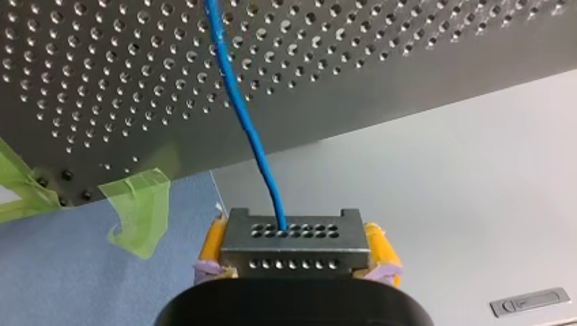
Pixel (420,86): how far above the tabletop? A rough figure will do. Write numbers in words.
Zero centimetres
